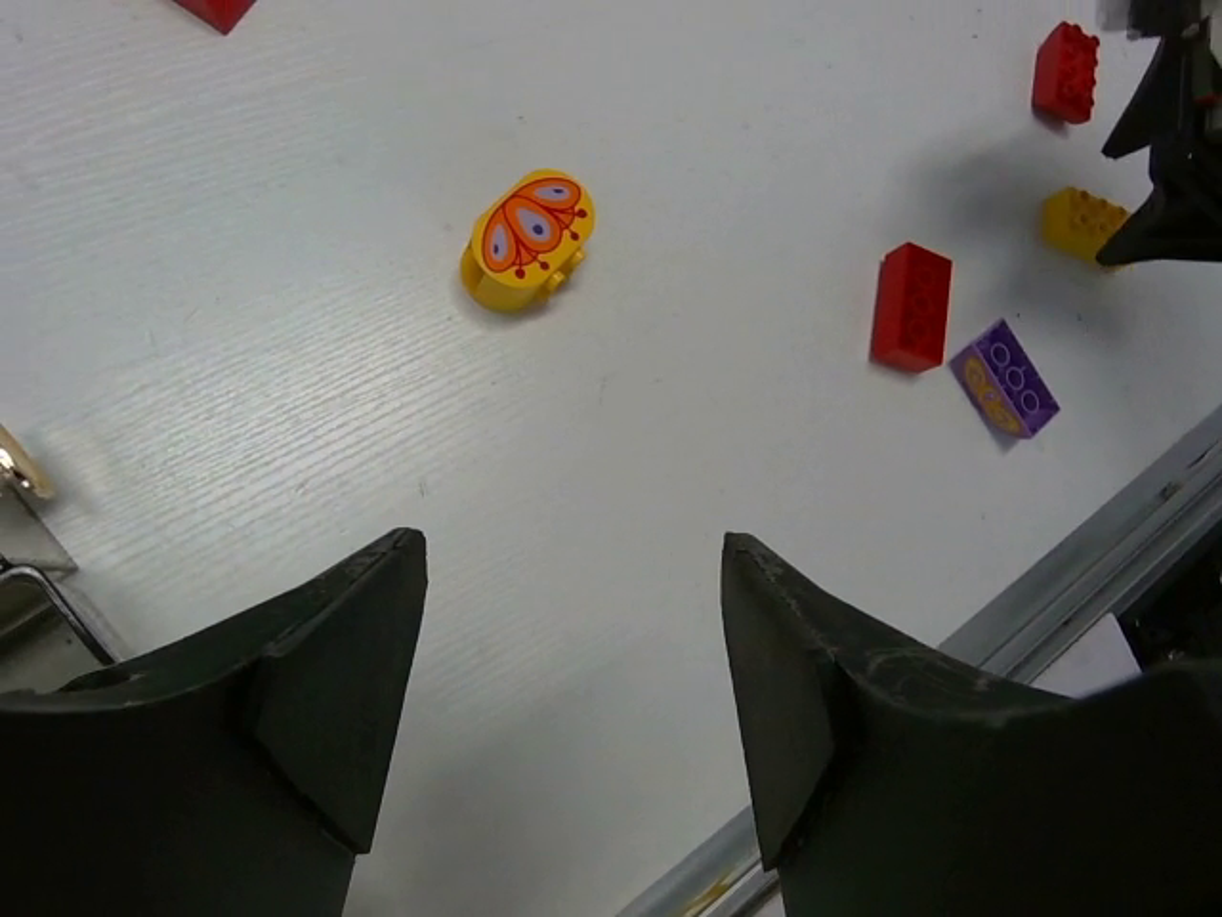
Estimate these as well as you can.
Query: Quick question, how long is the red lego at pixel (913, 277)?
Result: 6.8 cm
Query: is the red lego at pixel (913, 277) thinner than 8 cm across
Yes or no?
Result: Yes
Query: How distant is the yellow lego at pixel (1079, 220) from the red lego at pixel (913, 277)?
Result: 14.6 cm
